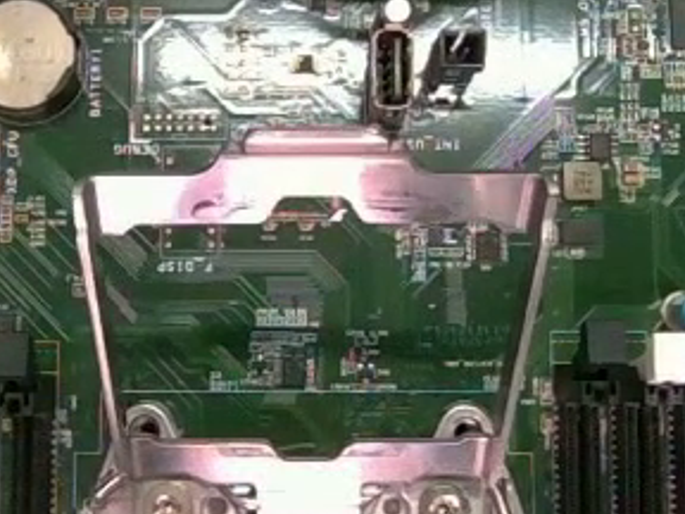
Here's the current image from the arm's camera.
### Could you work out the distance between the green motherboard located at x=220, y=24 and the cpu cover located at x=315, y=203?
3.7 centimetres

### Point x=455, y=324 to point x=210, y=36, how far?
6.8 centimetres

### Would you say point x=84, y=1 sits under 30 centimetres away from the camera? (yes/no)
Yes

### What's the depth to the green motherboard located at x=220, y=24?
17.3 centimetres

